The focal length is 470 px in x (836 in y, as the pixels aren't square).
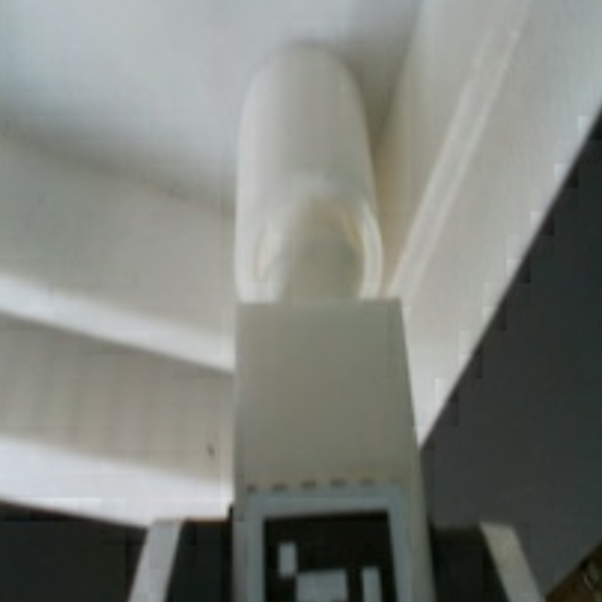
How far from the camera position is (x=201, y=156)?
0.408 feet

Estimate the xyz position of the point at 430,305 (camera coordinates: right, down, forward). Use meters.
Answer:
(0.031, 0.001, 0.113)

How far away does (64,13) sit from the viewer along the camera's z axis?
106mm

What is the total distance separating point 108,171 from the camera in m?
0.126

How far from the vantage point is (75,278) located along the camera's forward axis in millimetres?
114

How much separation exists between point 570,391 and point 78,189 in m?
0.177

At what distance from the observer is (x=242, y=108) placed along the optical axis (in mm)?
118

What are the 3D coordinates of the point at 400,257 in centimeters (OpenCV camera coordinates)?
(2.3, -0.6, 10.9)

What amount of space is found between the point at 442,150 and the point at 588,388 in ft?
0.412

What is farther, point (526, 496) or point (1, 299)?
point (526, 496)

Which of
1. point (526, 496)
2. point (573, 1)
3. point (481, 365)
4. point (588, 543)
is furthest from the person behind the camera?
point (588, 543)

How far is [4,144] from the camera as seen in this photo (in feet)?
0.395

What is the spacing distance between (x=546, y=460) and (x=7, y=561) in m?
0.251

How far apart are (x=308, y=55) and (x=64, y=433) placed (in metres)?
0.094

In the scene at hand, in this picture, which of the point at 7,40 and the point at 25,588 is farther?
the point at 25,588

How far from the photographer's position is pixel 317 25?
10.9cm

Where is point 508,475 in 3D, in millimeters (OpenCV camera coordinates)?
(92, 43, 210)

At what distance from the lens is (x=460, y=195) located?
0.098 meters

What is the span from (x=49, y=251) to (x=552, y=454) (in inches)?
7.73

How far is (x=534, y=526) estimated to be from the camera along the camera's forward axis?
23.3 cm

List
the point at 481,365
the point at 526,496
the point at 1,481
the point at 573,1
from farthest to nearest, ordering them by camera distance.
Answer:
the point at 526,496
the point at 481,365
the point at 1,481
the point at 573,1

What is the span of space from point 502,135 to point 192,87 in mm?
71
